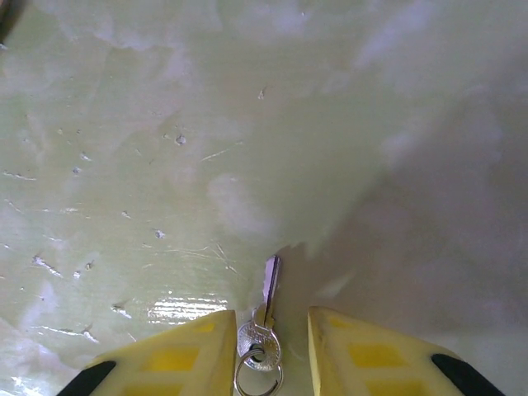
> How far apart are the fingertips and the key seen at (266, 307) in cm?
0.6 cm.
